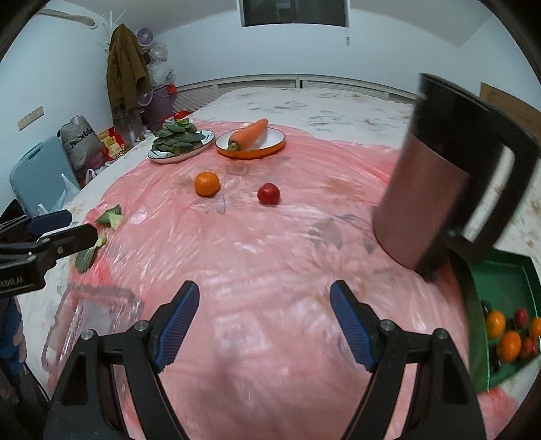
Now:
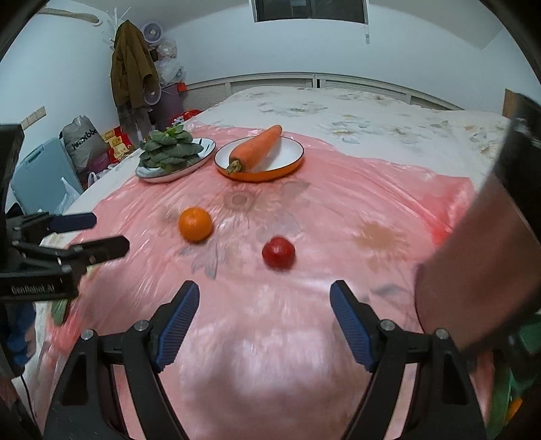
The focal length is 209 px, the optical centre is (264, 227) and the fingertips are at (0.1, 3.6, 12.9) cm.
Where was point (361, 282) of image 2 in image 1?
[327, 211]
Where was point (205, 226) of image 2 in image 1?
[215, 183]
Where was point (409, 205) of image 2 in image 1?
[367, 169]
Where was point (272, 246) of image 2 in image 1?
[264, 189]
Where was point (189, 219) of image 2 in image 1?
[203, 178]
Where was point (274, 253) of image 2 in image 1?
[266, 192]
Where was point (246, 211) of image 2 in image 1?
[243, 175]
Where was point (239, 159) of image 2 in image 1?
[237, 141]
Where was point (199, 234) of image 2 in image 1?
[211, 189]
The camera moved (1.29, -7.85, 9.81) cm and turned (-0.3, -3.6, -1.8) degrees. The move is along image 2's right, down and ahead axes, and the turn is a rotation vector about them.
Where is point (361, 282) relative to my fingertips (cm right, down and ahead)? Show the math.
Match in image 1: (327, 211)
Lens distortion: too large to triangulate
Depth ≈ 19.2 cm
Right of the camera ≈ 10.0 cm
Down from the camera ≈ 5.7 cm
Offset = (right, down, depth) − fingertips = (10.0, 5.7, 19.2) − (0.1, 3.6, 12.9) = (9.9, 2.1, 6.3) cm
If I closed now, would that point be between the fingertips? no
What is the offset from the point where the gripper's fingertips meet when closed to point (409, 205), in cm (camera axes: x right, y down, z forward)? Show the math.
Match in image 1: (367, 169)
Lens distortion: too large to triangulate
Depth ≈ 25.9 cm
Right of the camera ≈ 22.0 cm
Down from the camera ≈ -3.2 cm
Offset = (right, down, depth) − fingertips = (22.0, -3.2, 25.9) − (0.1, 3.6, 12.9) = (21.9, -6.8, 13.0) cm
If I closed now, would that point be between the fingertips? no
